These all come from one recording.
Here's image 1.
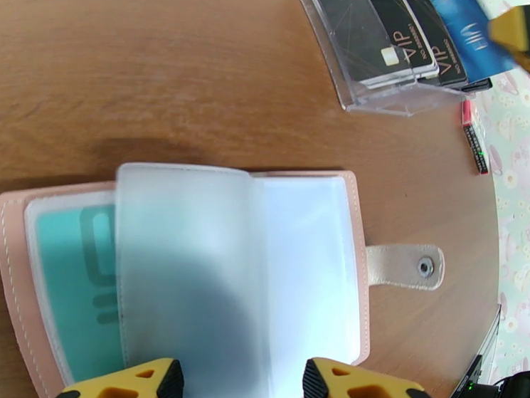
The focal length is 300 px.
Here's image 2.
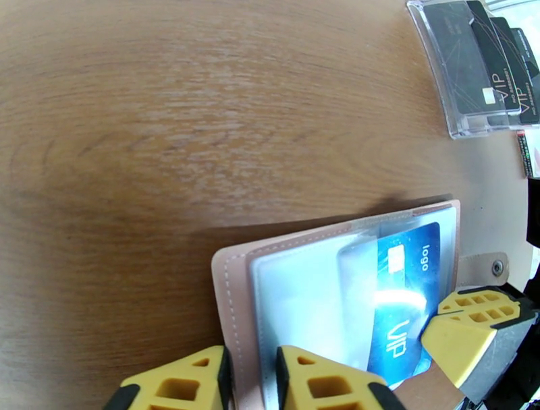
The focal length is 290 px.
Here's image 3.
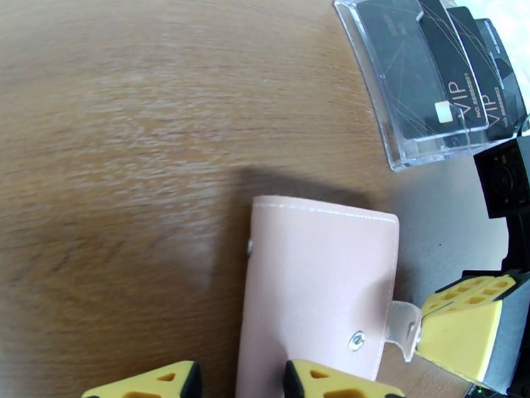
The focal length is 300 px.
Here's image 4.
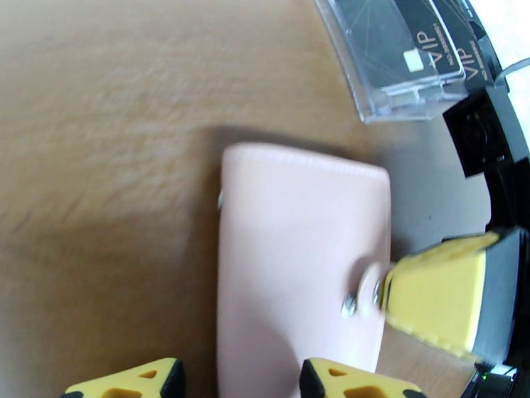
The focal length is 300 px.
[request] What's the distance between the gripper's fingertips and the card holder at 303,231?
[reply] approximately 1.9 in
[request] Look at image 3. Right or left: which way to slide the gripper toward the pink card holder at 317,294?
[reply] right
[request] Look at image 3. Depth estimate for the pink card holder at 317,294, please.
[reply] approximately 3.7 in
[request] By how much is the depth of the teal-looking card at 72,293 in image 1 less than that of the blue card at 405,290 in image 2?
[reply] 0.9 in
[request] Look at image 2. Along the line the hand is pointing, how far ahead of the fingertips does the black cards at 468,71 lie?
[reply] approximately 3.9 in
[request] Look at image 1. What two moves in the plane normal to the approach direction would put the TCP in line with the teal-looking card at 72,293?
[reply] left: 2.3 in, up: 1.0 in
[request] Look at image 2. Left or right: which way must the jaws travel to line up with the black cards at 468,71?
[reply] right
